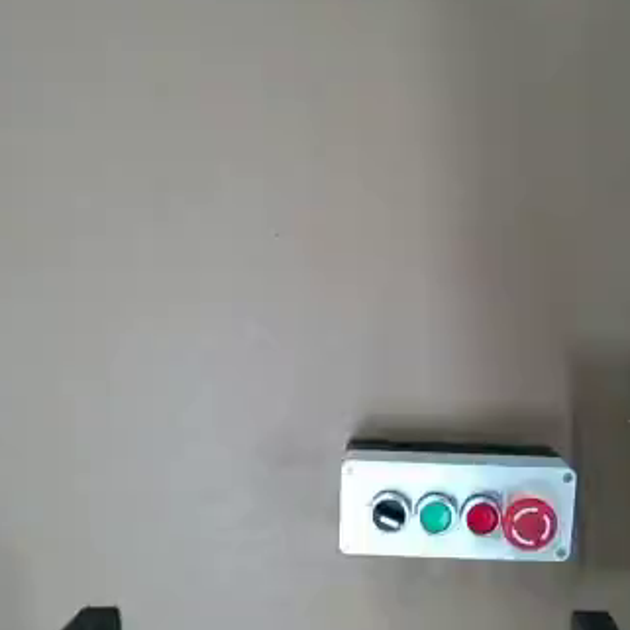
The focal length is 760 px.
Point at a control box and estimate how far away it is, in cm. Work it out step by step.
Location: (458, 505)
Opposite edges: (340, 495), (574, 505)
Apparent span = √((574 - 340)² + (505 - 495)²) = 234 px
Real span ≈ 17.0 cm
Depth = focal length · real span / apparent span = 760 · 17.0 / 234 = 55.2 cm
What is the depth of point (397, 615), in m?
0.636
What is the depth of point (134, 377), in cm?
60.3
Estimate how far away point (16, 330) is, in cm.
59.6
